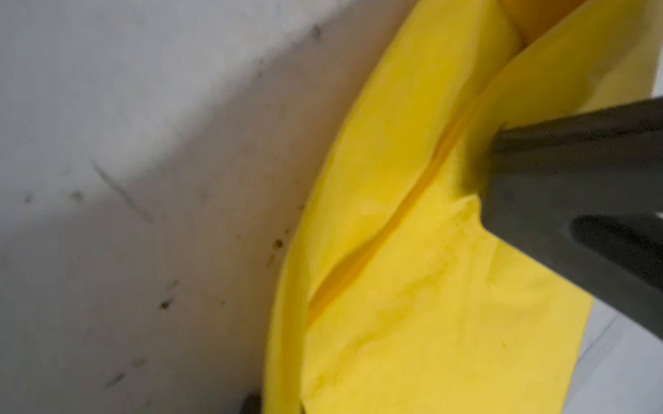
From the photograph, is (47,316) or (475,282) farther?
(475,282)

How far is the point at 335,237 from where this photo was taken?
9.0cm

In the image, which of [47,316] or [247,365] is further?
[247,365]

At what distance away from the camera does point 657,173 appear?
0.262ft

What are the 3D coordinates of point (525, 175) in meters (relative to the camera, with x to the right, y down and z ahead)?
(0.034, -0.006, 0.092)

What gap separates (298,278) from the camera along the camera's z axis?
0.085 metres

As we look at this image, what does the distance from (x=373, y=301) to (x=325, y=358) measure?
0.014 m

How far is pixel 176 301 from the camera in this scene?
79 mm

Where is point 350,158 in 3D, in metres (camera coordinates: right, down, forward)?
(0.003, -0.008, 0.084)

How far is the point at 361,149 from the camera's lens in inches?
3.35

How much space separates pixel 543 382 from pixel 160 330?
130 millimetres

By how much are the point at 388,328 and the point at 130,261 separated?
6.0cm

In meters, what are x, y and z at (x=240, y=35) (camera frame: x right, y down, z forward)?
(-0.013, -0.023, 0.065)

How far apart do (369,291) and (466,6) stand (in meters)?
0.054

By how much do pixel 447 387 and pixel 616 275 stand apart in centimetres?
5.4

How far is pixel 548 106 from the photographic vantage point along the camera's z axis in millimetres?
106

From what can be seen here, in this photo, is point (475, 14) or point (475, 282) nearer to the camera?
point (475, 14)

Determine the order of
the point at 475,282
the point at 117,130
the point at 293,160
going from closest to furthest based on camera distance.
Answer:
the point at 117,130, the point at 293,160, the point at 475,282

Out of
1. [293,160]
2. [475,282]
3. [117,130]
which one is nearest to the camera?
[117,130]

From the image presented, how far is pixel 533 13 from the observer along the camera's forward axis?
95mm

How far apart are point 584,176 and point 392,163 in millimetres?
31

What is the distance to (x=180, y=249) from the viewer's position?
7.5 cm

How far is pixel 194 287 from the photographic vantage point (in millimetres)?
80
